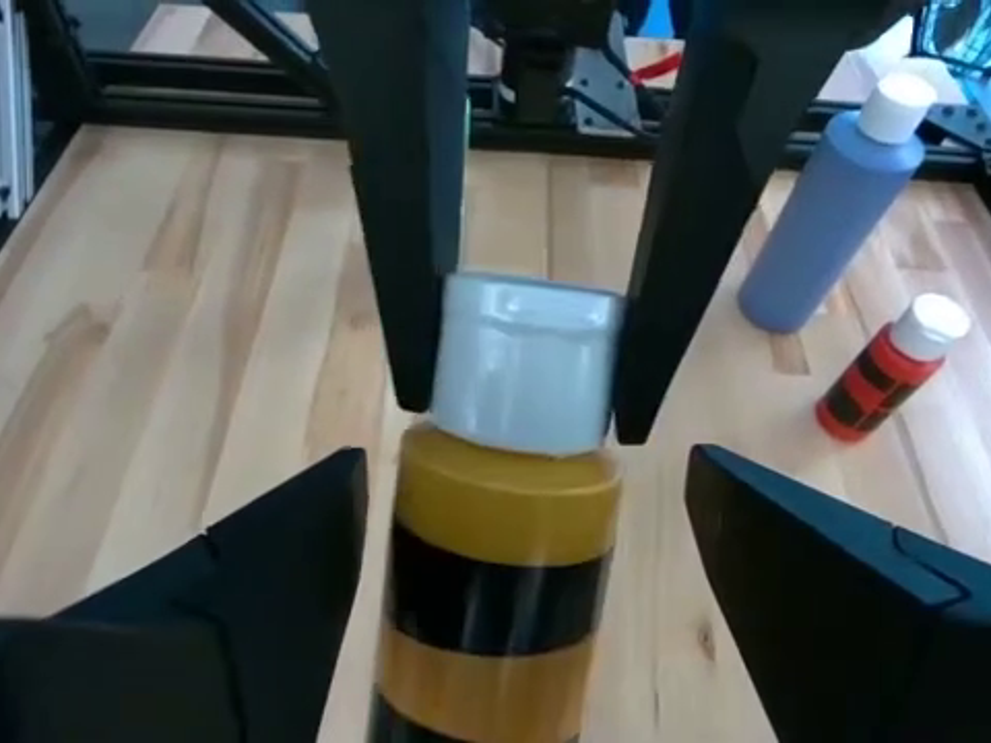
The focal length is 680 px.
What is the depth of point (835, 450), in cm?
39.1
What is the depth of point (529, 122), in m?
0.518
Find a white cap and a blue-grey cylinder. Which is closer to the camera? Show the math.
White cap: pixel (527, 351), depth ~ 8.4 cm
Blue-grey cylinder: pixel (857, 174), depth ~ 33.9 cm
Comparison: 8.4 < 33.9
Closer to the camera: white cap
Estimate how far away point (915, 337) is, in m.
0.328
